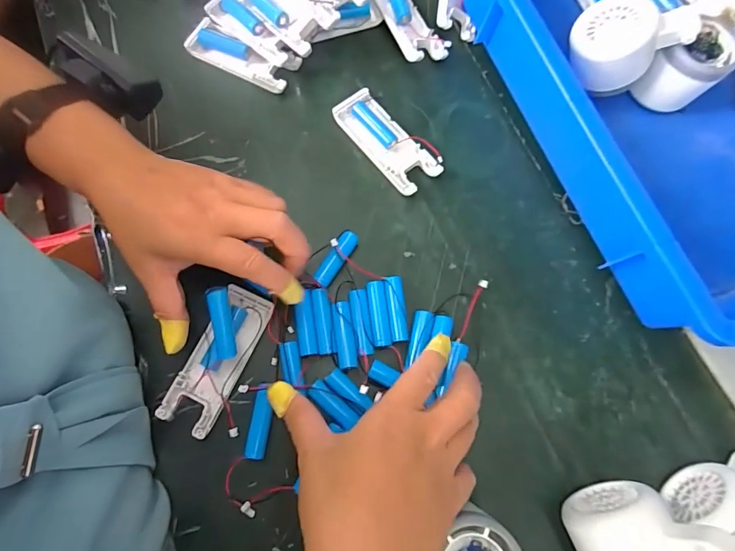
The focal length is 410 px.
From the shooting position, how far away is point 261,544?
0.278 metres

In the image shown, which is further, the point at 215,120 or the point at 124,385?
the point at 215,120

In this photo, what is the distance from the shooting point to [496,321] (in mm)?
334

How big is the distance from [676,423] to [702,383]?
39 mm

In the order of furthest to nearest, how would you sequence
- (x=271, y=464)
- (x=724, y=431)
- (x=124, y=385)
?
(x=724, y=431)
(x=271, y=464)
(x=124, y=385)

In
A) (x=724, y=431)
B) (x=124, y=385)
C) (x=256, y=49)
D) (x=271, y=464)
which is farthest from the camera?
(x=256, y=49)

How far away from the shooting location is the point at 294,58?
36.1cm

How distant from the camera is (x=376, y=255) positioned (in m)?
0.341

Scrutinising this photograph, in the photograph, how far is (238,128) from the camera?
14.12 inches

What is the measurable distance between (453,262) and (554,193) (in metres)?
0.112

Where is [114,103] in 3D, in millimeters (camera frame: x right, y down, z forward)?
(-183, -124, 277)

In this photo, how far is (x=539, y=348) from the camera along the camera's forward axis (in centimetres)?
33.3

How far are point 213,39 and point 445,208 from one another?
0.266m

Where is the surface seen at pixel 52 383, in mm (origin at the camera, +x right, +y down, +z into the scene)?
(-173, 58, 212)

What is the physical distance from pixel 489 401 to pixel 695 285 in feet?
0.487

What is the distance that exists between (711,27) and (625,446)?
13.29 inches

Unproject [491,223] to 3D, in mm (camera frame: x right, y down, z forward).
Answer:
(104, -46, 358)

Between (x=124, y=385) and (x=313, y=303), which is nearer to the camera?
(x=124, y=385)

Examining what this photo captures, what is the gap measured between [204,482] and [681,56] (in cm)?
48.1

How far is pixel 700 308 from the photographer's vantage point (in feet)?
0.896

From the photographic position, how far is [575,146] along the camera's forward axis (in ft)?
1.163

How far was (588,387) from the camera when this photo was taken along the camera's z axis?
32.8 cm

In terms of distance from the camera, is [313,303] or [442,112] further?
[442,112]
